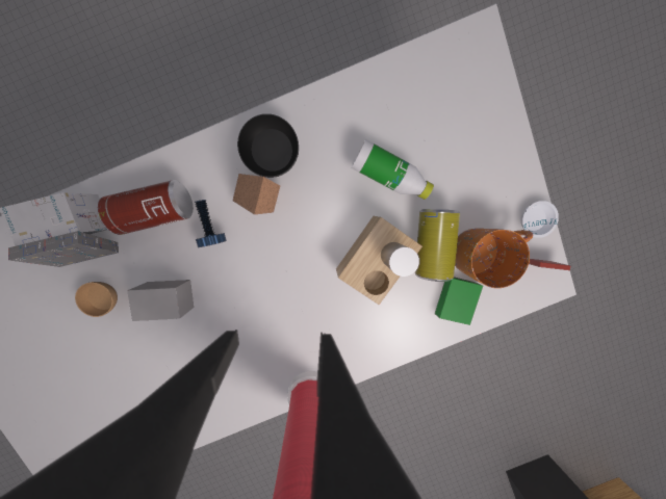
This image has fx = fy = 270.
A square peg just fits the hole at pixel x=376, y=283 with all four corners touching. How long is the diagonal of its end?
4.2 centimetres.
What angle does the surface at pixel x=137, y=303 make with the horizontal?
0°.
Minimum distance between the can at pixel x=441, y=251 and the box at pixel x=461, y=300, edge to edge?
1.0 centimetres.
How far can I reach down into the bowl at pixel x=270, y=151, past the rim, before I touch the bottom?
3.3 centimetres.
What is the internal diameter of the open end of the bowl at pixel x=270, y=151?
9.6 centimetres.
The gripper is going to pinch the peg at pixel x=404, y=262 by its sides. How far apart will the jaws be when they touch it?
4.2 centimetres.
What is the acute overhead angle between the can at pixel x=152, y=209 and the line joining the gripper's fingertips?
15°.
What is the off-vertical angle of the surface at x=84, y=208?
0°.
